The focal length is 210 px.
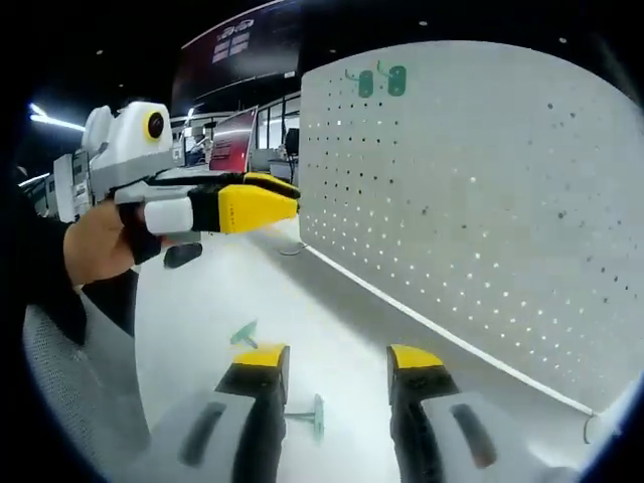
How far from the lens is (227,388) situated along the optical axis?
6.2 cm

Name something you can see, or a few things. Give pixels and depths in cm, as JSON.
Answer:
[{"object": "green hooks", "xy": [397, 81], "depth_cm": 19.3}]

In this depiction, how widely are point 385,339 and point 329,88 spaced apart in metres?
0.39

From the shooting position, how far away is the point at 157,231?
0.321ft

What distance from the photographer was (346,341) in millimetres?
248

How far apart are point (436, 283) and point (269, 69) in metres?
0.64

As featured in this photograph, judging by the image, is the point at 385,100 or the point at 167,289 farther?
the point at 167,289

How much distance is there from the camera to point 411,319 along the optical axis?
0.921ft

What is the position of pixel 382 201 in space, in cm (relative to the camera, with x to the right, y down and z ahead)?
(6.4, -6.0, 27.5)

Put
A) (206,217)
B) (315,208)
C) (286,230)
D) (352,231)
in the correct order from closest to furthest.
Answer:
(206,217)
(352,231)
(315,208)
(286,230)

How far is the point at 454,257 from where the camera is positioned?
0.22 metres

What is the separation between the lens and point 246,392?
0.06 metres

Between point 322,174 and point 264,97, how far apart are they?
5.68m

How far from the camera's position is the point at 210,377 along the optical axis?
176mm

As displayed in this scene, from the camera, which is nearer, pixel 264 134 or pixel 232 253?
pixel 232 253

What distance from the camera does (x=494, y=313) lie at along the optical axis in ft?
0.61

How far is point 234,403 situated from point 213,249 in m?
0.46

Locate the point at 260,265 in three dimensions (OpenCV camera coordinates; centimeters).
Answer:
(-14.4, 3.5, 39.3)
